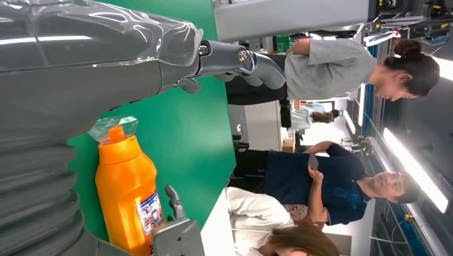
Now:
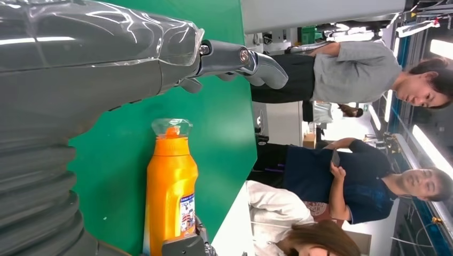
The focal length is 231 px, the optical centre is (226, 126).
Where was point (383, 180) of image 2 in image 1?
[358, 182]
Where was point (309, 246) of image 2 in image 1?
[289, 249]
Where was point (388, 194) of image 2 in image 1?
[361, 196]
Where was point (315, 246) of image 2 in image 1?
[296, 249]
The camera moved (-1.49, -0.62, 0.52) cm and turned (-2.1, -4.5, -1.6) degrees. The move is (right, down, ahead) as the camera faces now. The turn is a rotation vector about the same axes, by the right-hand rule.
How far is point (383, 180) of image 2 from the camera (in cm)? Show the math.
Match in image 1: (358, 182)
Lens distortion: small
Without the rotation = (358, 182) rotated by (2.1, 4.5, 1.6) degrees = (380, 180)
Shift in x = 380 - 383 = -3 px, too small to triangulate
Estimated depth: about 124.1 cm
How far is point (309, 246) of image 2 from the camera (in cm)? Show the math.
Match in image 1: (289, 249)
Lens distortion: small
Without the rotation = (289, 249) rotated by (2.1, 4.5, 1.6) degrees = (304, 243)
Shift in x = 304 - 309 = -5 px, too small to triangulate
Estimated depth: about 86.7 cm
